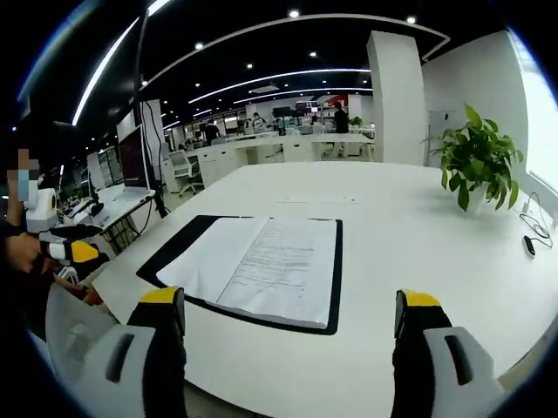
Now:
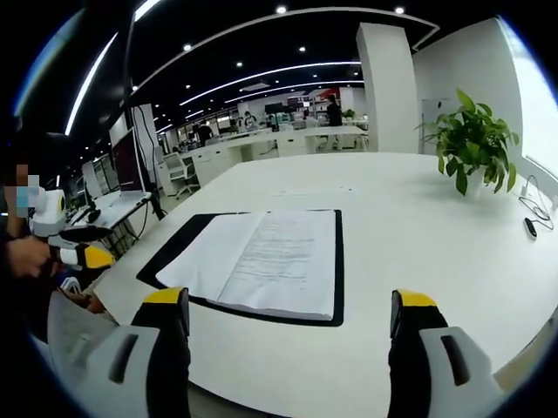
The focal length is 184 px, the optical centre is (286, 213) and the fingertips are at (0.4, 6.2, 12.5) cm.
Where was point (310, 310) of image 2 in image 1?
[306, 317]
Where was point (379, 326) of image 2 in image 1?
[374, 336]
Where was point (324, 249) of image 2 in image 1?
[324, 259]
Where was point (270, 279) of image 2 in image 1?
[270, 286]
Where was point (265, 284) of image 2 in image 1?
[264, 290]
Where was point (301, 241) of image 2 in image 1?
[302, 250]
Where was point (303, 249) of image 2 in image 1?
[304, 258]
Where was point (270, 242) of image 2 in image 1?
[272, 249]
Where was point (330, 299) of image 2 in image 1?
[325, 308]
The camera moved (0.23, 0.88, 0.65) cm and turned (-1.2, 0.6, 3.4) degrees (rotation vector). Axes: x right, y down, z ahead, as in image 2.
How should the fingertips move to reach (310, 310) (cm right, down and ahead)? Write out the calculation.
Match in image 1: (306, 317)
Lens distortion: too large to triangulate
Depth by eye ≈ 23.1 cm
Right of the camera ≈ 3.3 cm
Down from the camera ≈ 13.5 cm
Offset = (right, down, depth) - fingertips = (3.3, 13.5, 23.1) - (0.4, 6.2, 12.5) = (2.9, 7.3, 10.6) cm
Between the fingers? no
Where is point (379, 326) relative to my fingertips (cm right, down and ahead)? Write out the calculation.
Match in image 1: (374, 336)
Lens distortion: too large to triangulate
Depth by eye ≈ 19.3 cm
Right of the camera ≈ 12.7 cm
Down from the camera ≈ 15.5 cm
Offset = (right, down, depth) - fingertips = (12.7, 15.5, 19.3) - (0.4, 6.2, 12.5) = (12.3, 9.3, 6.8) cm
Between the fingers? no
